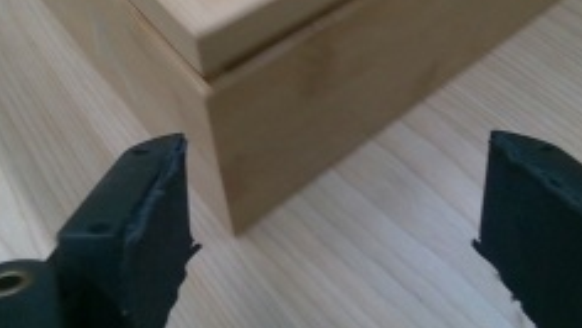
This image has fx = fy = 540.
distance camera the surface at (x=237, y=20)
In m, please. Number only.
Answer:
0.099
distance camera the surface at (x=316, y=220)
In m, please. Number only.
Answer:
0.175
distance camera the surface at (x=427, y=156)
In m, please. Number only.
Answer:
0.188
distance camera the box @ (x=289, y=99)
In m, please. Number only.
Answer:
0.133
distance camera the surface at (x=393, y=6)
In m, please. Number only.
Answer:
0.134
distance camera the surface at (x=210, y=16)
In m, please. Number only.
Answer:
0.098
